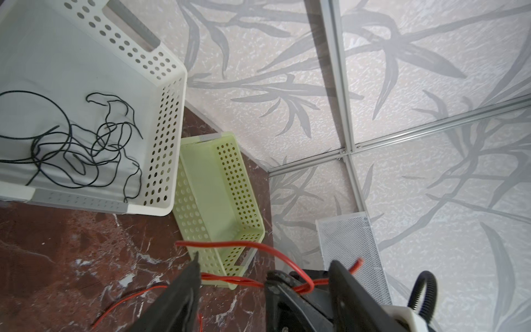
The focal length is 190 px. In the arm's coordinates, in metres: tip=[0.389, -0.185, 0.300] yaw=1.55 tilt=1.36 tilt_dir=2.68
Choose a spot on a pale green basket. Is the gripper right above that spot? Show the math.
Pale green basket: at (216, 211)
Where the gripper would land: (19, 295)
Gap right in the picture: about 0.272 m
Gap up in the picture: about 0.186 m
Picture right, in the arm's axes = (cos(yaw), sin(yaw)) = (cos(1.55), sin(1.55)) = (0.021, 1.000)
Picture up, in the arm's axes = (-sin(yaw), cos(yaw)) = (-1.000, 0.021)
Move = gap right * picture right + gap up * picture up = 0.272 * (0.021, 1.000) + 0.186 * (-1.000, 0.021) = (-0.180, 0.276) m
Goal = tip + move = (0.389, -0.185) + (-0.180, 0.276) = (0.209, 0.091) m
Distance to move = sqrt((-0.180)^2 + 0.276^2) = 0.330 m
Lined up (within 0.02 m)? 0.330 >= 0.02, so no
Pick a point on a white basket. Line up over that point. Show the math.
White basket: at (69, 56)
Where the gripper would land: (19, 295)
Gap right in the picture: about -0.102 m (as if seen from straight overhead; perspective puts the point's pixel right of the landing spot)
Gap up in the picture: about 0.278 m
Picture right, in the arm's axes = (cos(yaw), sin(yaw)) = (cos(1.55), sin(1.55)) = (0.021, 1.000)
Picture up, in the arm's axes = (-sin(yaw), cos(yaw)) = (-1.000, 0.021)
Move = gap right * picture right + gap up * picture up = -0.102 * (0.021, 1.000) + 0.278 * (-1.000, 0.021) = (-0.280, -0.096) m
Goal = tip + move = (0.389, -0.185) + (-0.280, -0.096) = (0.109, -0.281) m
Distance to move = sqrt((-0.280)^2 + (-0.096)^2) = 0.296 m
Lined up already (within 0.02 m)? 0.296 >= 0.02, so no
